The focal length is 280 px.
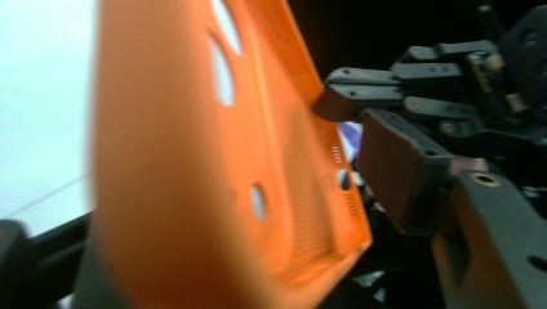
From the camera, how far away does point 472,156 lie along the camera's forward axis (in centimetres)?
15.6

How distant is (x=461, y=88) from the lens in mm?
171

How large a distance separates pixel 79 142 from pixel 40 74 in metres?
0.05

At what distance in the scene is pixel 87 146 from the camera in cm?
19.1

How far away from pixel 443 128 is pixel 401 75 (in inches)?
1.57

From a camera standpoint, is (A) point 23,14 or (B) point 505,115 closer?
(B) point 505,115

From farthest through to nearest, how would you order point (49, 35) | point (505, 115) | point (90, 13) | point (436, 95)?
1. point (90, 13)
2. point (49, 35)
3. point (436, 95)
4. point (505, 115)

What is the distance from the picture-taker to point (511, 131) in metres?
0.15

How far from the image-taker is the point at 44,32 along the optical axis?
0.658 ft

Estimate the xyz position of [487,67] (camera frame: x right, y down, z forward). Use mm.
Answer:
(129, -53, 168)

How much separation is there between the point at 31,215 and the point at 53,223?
11 millimetres

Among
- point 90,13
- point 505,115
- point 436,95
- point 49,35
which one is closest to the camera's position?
point 505,115

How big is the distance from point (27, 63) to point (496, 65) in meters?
0.30

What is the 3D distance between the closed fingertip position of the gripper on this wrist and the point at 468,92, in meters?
0.13

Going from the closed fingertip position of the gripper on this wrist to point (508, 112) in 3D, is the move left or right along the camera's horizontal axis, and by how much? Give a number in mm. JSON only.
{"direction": "right", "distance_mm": 127}

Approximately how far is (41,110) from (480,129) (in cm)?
26.3

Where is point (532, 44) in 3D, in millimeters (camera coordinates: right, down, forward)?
(138, -59, 148)

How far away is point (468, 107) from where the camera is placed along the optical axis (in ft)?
0.52

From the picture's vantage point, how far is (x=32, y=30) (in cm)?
19.6

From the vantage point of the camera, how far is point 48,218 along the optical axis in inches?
6.28

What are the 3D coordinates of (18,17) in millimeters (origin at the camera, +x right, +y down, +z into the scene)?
(-176, -95, 192)

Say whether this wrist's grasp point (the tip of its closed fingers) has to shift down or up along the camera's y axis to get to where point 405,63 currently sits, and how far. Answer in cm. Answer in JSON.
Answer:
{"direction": "up", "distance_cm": 5.4}

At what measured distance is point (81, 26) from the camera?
224mm

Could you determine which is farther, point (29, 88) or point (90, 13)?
point (90, 13)

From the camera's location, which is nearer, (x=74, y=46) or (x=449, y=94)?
(x=449, y=94)

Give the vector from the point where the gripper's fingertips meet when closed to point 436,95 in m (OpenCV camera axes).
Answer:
(0.099, -0.033, 0.069)
